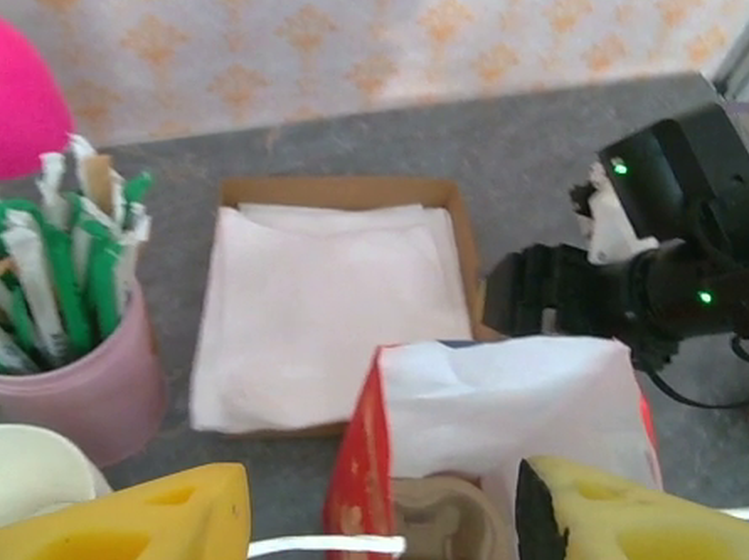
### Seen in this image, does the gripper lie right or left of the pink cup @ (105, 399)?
right

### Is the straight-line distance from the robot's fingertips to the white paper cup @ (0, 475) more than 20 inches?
no

